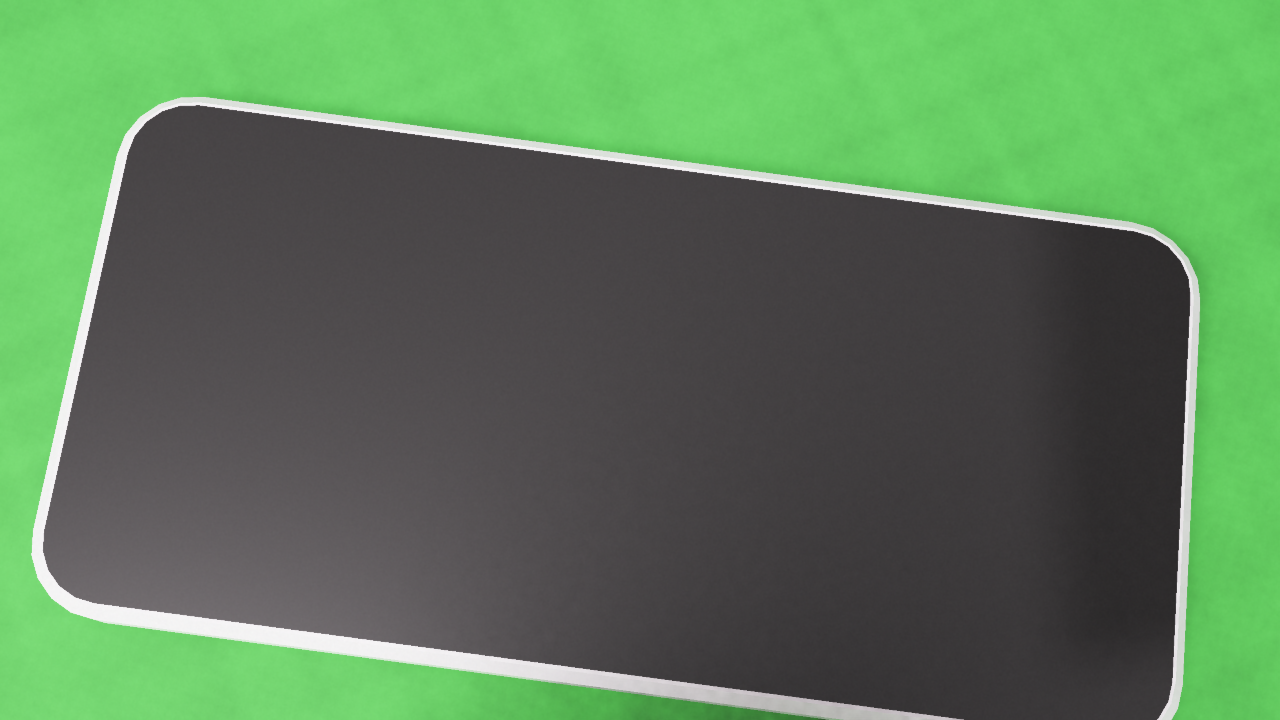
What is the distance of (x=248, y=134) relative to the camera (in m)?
0.233

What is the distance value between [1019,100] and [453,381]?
0.096 meters

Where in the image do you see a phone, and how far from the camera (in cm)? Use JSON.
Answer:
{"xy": [627, 423], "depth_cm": 22.5}

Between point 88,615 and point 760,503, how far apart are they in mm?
91

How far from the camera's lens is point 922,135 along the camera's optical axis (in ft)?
0.806

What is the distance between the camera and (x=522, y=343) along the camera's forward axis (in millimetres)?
227

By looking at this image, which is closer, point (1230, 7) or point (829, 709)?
point (829, 709)

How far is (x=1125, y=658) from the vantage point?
219 millimetres

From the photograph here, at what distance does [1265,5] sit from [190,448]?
0.175 metres

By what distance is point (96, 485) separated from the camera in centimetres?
22.0

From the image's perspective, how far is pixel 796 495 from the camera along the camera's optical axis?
223 mm

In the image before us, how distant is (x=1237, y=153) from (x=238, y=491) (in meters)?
0.155

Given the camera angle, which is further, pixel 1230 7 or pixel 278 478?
pixel 1230 7

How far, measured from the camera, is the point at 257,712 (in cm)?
22.2

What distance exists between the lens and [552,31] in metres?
0.248

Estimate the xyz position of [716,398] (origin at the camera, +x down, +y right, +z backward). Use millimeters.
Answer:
(5, 11, -226)

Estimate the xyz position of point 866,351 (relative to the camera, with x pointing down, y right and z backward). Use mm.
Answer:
(-1, 32, -229)
